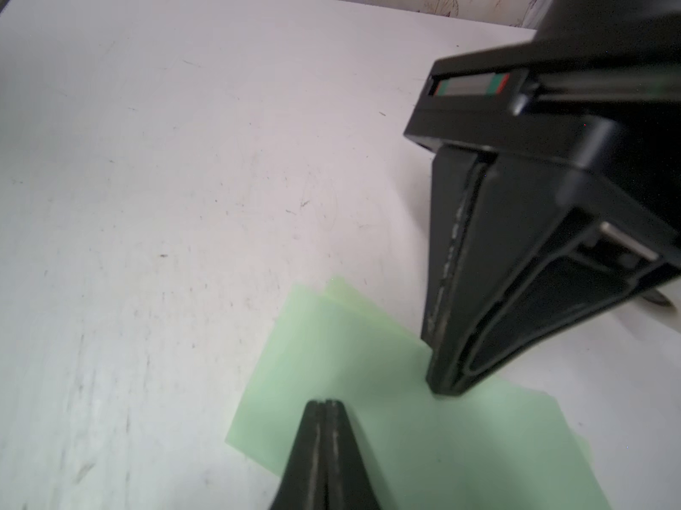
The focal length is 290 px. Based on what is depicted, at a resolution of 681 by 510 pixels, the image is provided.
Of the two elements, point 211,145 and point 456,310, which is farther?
point 211,145

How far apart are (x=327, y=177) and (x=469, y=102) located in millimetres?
90

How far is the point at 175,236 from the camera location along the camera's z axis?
0.123 meters

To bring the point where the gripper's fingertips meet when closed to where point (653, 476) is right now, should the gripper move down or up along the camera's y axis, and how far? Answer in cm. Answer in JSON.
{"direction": "down", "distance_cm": 3.0}

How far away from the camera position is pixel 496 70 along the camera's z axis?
0.089 m

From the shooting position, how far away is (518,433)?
0.114 meters

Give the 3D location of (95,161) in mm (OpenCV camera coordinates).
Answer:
(-123, -44, 134)

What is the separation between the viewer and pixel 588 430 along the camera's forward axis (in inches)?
4.87

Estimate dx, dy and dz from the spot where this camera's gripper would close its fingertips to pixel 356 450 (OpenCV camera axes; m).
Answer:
(0.010, -0.006, -0.025)

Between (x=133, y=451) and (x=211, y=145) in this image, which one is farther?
(x=211, y=145)

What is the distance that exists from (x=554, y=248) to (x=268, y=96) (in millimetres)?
197

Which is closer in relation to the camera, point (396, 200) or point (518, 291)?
point (518, 291)

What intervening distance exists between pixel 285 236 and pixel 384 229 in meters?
0.054

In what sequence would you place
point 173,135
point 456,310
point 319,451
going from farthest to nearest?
point 173,135 → point 456,310 → point 319,451

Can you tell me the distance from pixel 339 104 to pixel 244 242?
14.2 cm

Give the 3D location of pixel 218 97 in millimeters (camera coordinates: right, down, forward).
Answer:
(-83, -100, 188)

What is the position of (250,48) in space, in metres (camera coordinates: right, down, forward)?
(-0.077, -0.166, 0.239)

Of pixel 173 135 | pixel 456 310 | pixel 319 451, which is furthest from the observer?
pixel 173 135

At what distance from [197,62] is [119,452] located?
23.3cm

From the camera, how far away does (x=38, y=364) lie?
86 mm

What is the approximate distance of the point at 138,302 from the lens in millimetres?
104

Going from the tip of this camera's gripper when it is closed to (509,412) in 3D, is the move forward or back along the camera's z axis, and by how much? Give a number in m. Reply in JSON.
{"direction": "forward", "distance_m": 0.023}

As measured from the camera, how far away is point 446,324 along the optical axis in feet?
0.317

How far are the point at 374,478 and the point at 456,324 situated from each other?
5.3 centimetres

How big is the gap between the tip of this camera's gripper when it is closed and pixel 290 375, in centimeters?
1.7

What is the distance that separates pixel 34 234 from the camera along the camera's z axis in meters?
0.107

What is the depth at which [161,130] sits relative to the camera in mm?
157
